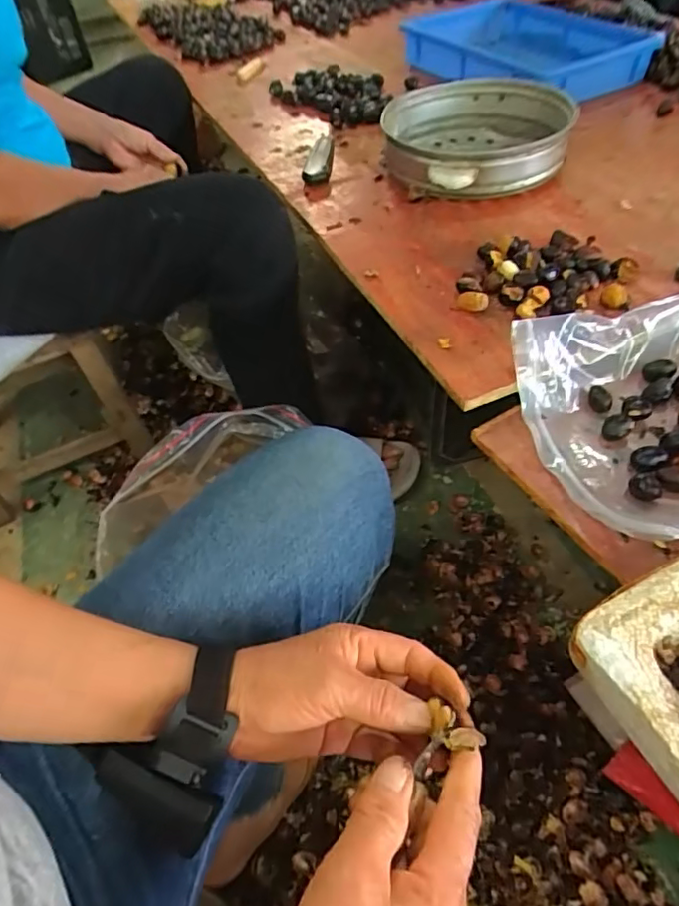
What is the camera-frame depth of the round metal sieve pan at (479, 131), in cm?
74.3
